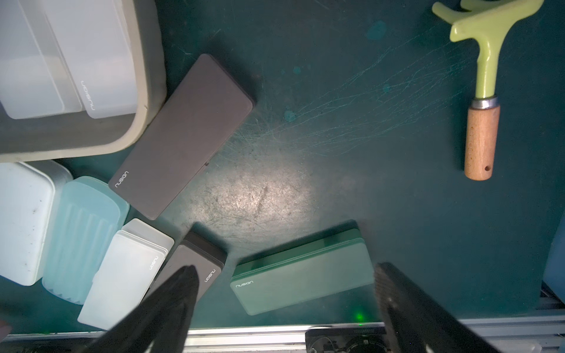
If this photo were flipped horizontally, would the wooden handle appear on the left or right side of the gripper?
left

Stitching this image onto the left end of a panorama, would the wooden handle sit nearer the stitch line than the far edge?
yes

